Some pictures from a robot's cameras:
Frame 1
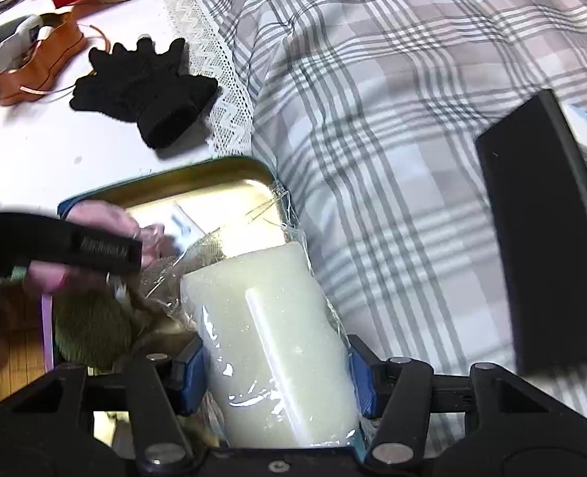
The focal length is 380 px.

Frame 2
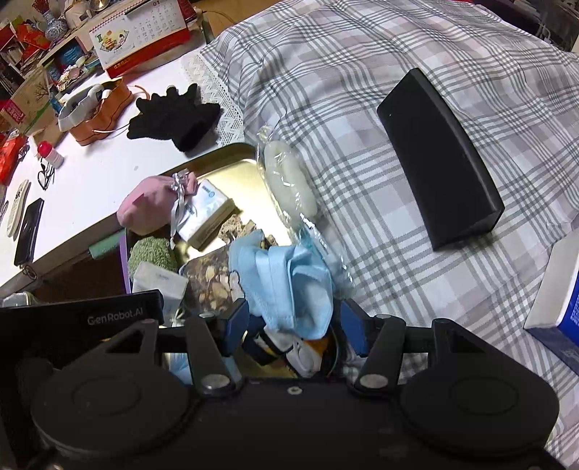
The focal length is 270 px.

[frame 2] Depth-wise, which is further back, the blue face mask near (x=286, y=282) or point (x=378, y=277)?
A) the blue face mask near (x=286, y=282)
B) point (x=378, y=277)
B
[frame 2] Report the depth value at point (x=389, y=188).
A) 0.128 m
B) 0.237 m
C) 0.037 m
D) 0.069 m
B
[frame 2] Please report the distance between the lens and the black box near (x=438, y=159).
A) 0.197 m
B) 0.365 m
A
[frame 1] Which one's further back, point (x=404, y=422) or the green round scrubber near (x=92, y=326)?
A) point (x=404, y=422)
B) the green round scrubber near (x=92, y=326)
B
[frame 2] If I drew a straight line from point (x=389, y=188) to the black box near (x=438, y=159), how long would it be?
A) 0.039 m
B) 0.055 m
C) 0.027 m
B
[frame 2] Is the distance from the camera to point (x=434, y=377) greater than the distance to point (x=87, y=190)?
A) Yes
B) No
B
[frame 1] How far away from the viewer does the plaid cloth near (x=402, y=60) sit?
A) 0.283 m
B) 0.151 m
A
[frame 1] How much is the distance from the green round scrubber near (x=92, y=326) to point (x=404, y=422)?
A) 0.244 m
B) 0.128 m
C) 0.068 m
A
